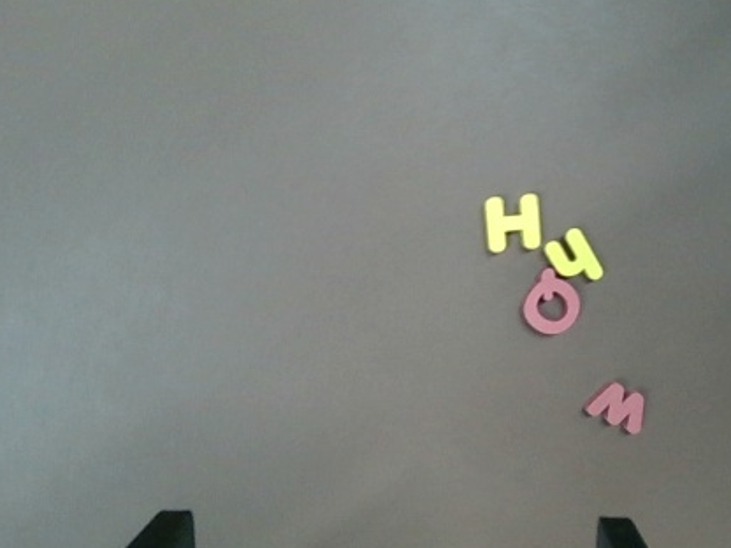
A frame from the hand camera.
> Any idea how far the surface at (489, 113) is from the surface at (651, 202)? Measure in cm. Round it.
It comes to 11 cm.
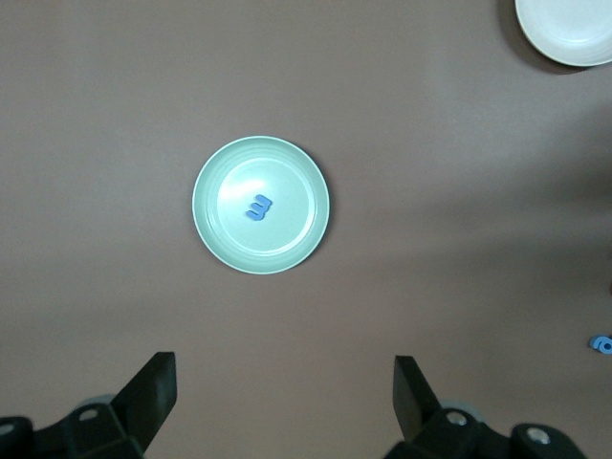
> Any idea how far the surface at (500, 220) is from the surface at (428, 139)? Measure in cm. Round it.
It comes to 16 cm.
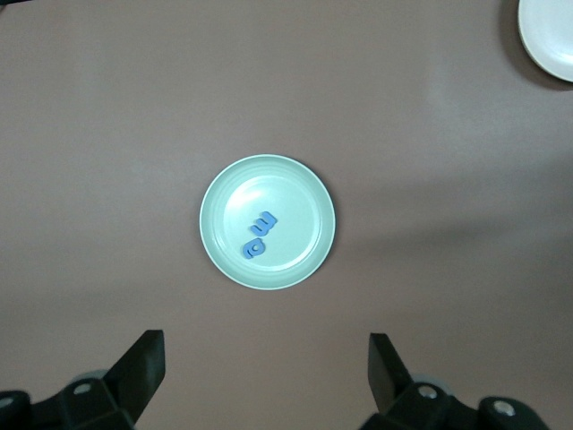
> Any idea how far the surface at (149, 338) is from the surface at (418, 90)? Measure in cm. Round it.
It comes to 50 cm.
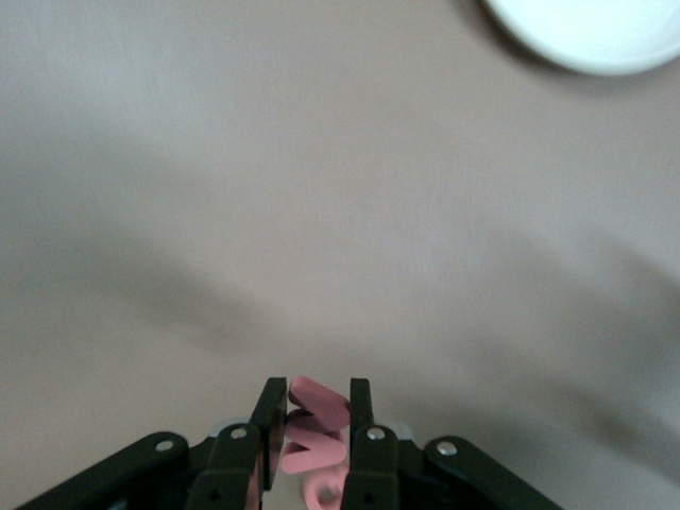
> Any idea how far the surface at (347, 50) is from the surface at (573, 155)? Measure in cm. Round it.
It comes to 17 cm.
